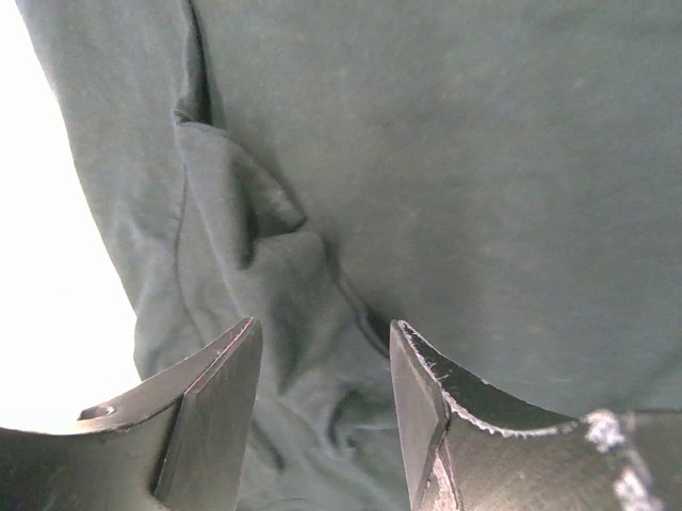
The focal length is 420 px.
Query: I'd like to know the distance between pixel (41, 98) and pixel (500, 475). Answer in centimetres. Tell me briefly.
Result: ~31.3 centimeters
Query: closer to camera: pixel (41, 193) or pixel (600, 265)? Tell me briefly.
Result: Pixel (600, 265) is nearer.
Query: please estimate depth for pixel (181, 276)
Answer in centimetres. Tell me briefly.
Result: I'd say 24.6 centimeters.
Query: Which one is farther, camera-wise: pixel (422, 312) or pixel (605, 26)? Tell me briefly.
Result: That would be pixel (422, 312).
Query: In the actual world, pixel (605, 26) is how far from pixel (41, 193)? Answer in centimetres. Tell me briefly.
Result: roughly 32.3 centimeters
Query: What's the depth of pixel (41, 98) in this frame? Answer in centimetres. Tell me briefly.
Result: Its depth is about 25.1 centimeters.
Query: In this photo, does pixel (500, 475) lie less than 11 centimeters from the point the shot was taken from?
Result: Yes
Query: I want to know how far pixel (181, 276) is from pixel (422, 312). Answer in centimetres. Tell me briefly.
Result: About 14.4 centimeters apart.
